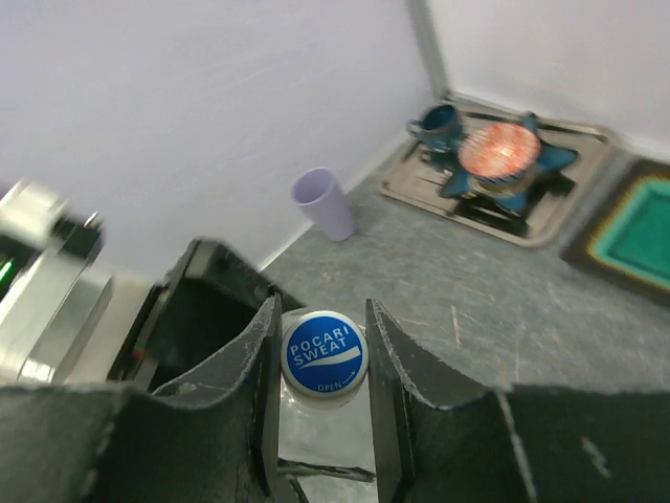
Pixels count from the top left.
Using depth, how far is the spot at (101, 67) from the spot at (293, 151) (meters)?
Roughly 0.355 meters in a straight line.

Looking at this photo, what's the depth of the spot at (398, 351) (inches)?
The camera is 3.8 inches from the spot at (398, 351).

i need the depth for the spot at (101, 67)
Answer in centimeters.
It's 58.2 centimeters away.

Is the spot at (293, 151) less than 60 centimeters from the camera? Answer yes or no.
No.

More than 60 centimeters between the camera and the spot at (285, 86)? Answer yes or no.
Yes.

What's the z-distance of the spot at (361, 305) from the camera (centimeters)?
The spot at (361, 305) sits about 68.4 centimeters away.

